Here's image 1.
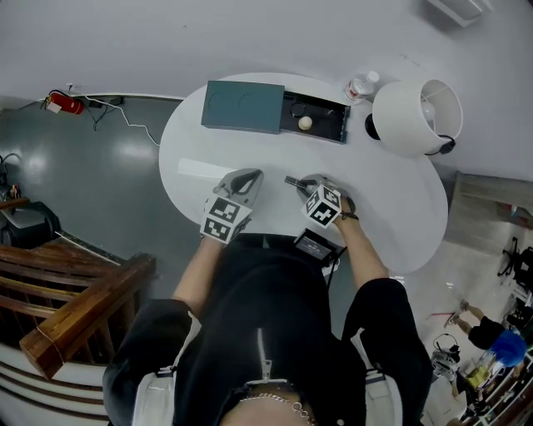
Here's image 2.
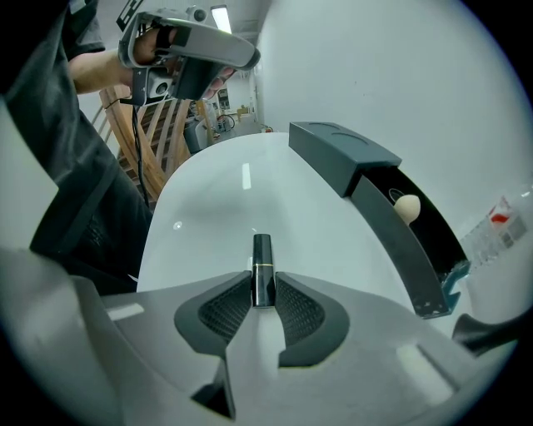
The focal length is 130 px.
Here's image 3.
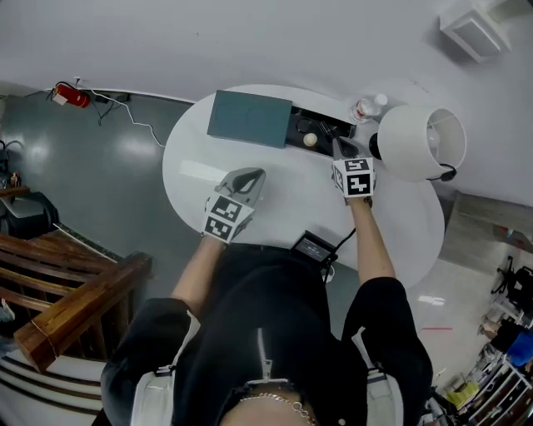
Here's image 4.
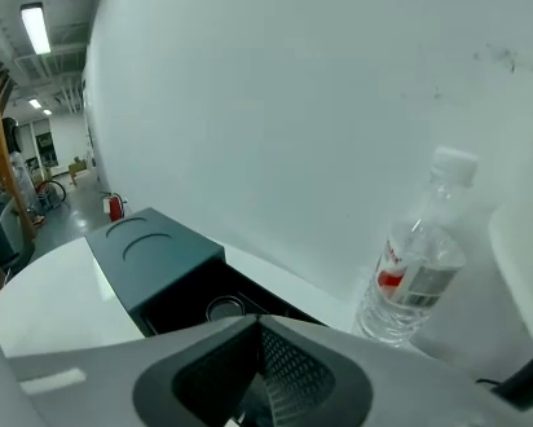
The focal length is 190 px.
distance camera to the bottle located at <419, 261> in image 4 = 12 centimeters
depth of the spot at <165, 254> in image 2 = 14 centimeters
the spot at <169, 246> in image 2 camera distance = 15 centimeters
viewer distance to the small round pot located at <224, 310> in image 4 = 23 centimeters
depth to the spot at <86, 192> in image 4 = 306 centimeters
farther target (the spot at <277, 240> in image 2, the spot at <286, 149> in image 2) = the spot at <286, 149> in image 2
